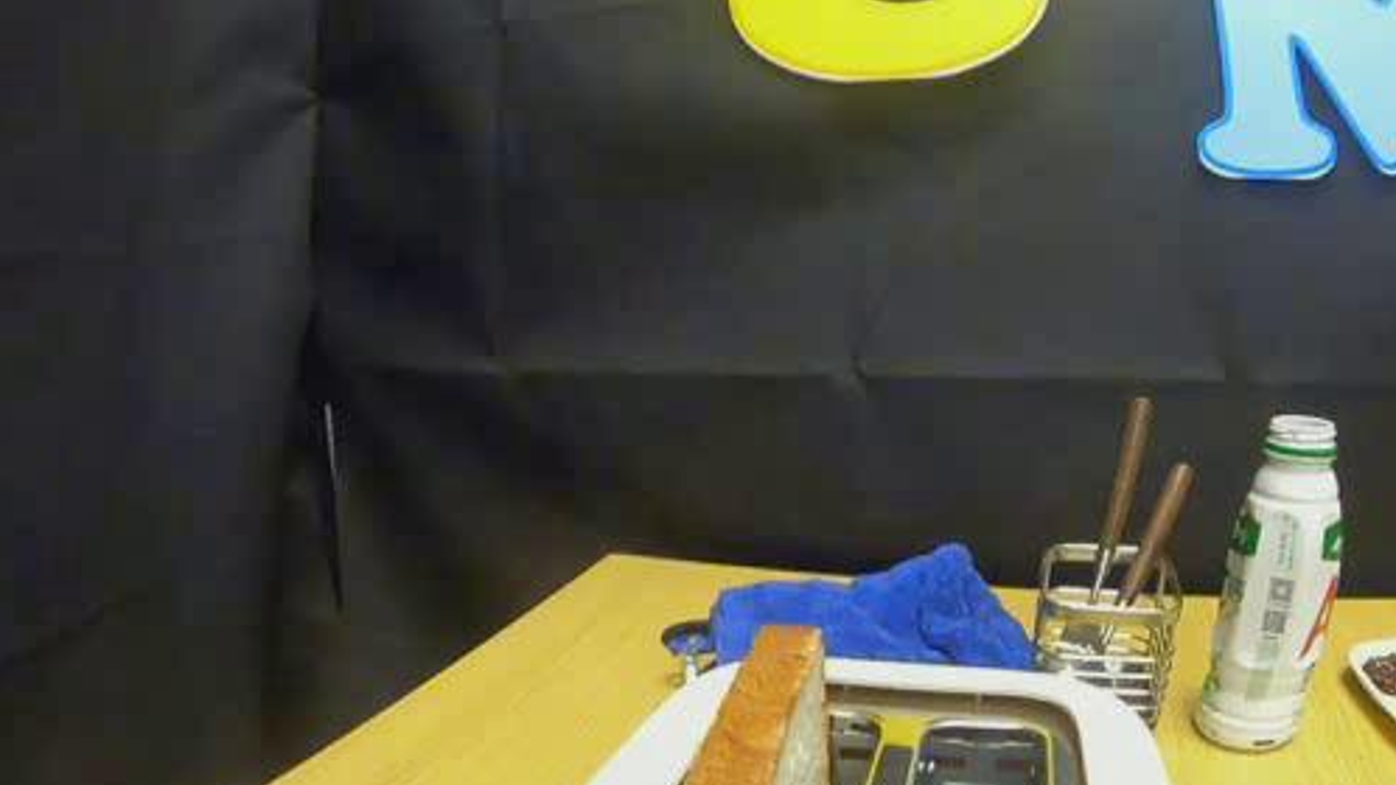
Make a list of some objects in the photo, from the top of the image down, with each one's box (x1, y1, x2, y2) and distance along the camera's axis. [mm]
white bottle: [1191, 415, 1343, 751]; 409 mm
metal wire basket: [1032, 541, 1180, 726]; 452 mm
blue towel: [709, 544, 1037, 670]; 487 mm

